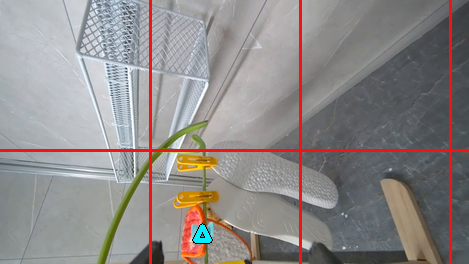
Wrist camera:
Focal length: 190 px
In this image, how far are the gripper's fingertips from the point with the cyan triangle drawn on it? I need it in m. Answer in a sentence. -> From the end effector fingertips to the point with the cyan triangle drawn on it it is 0.165 m.
